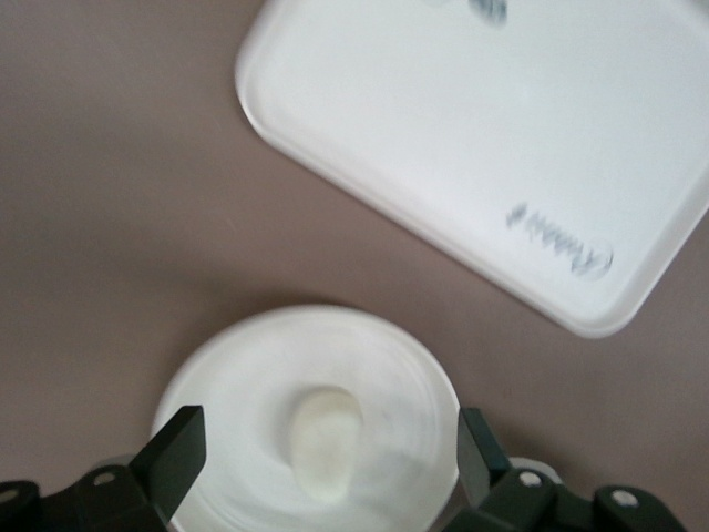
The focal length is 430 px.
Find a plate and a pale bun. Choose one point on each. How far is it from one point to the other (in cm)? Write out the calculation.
Plate: at (222, 378), depth ≈ 26.5 cm
Pale bun: at (325, 438), depth ≈ 28.1 cm
Difference in the image plane ≈ 7.6 cm
Depth difference = 28.1 − 26.5 = 1.6 cm
Distance = √(difference in the image plane² + depth difference²) = √(7.6² + 1.6²) = 7.8 cm
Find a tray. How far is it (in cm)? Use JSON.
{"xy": [486, 145], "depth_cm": 26.8}
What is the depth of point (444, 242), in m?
0.278
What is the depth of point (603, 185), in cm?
28.5
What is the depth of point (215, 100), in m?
0.244
